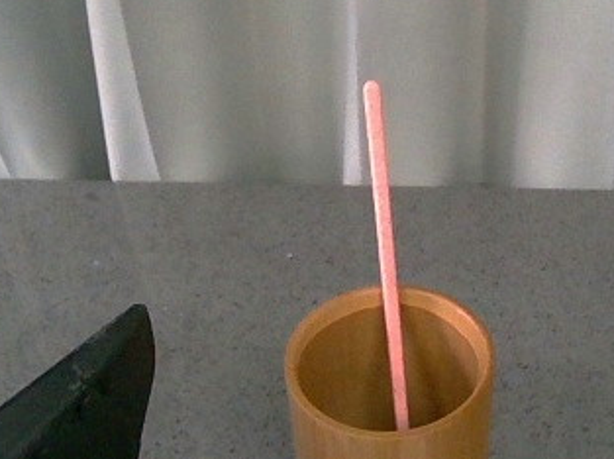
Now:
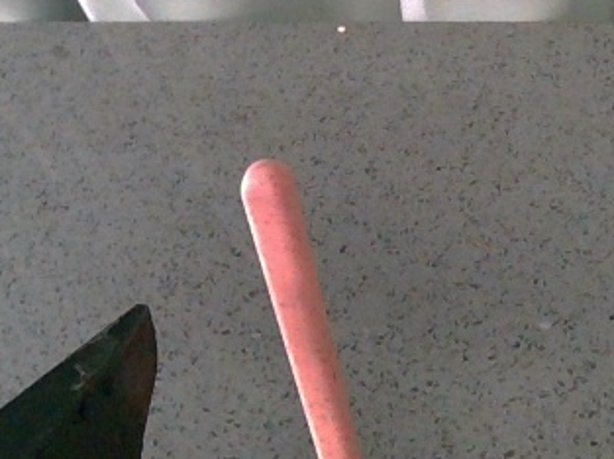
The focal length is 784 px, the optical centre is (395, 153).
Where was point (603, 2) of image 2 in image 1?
[476, 179]
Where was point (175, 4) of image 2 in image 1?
[183, 170]
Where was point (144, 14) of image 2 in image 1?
[158, 176]
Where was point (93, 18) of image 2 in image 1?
[116, 178]
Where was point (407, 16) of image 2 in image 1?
[346, 182]
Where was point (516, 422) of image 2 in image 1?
hidden
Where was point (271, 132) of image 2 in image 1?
[258, 242]
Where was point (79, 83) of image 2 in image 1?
[109, 214]
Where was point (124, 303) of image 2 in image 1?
[158, 334]
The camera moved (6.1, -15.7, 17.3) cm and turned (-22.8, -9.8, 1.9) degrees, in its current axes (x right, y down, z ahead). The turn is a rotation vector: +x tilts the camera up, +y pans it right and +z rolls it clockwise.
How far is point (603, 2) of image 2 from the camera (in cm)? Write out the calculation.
Match in image 1: (476, 179)
Lens distortion: small
Without the rotation = (476, 179) rotated by (22.8, 9.8, -1.9) degrees = (624, -158)
Parallax in y = -158 - 2 = -160 px
Pixels from centre = -158 - 153 = -311 px
Depth = (focal length * move down - pixels from centre * move ahead) / parallax = (784 * (-15.7) - (-311) * 17.3) / (-160) = (-12308.8 - (-5380.3)) / (-160) = -6928.5 / (-160) = 43.3 cm
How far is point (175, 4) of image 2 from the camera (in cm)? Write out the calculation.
Match in image 1: (183, 170)
Lens distortion: small
Without the rotation = (183, 170) rotated by (22.8, 9.8, -1.9) degrees = (309, -147)
Parallax in y = -147 - 4 = -151 px
Pixels from centre = -147 - 153 = -300 px
Depth = (focal length * move down - pixels from centre * move ahead) / parallax = (784 * (-15.7) - (-300) * 17.3) / (-151) = (-12308.8 - (-5190)) / (-151) = -7118.8 / (-151) = 47.1 cm
